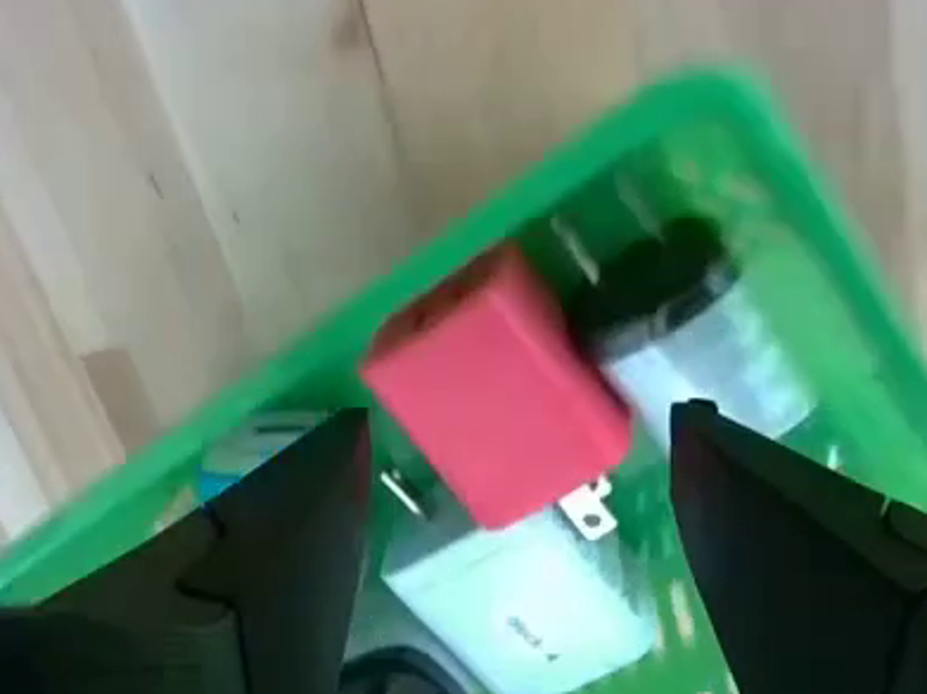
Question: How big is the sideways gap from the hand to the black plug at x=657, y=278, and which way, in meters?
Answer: right: 0.023 meters

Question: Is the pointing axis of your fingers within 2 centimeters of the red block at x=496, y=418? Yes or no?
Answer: yes

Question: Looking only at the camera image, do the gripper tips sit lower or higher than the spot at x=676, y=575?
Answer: higher

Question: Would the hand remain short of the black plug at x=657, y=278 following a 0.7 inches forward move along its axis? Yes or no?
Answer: yes

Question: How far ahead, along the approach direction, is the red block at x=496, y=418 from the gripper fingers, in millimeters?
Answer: 19 millimeters

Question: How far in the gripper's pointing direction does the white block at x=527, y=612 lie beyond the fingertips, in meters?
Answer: 0.027 meters

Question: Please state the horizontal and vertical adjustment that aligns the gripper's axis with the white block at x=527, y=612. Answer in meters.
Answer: right: 0.002 meters, down: 0.053 meters

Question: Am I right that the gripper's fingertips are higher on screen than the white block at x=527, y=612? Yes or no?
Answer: yes

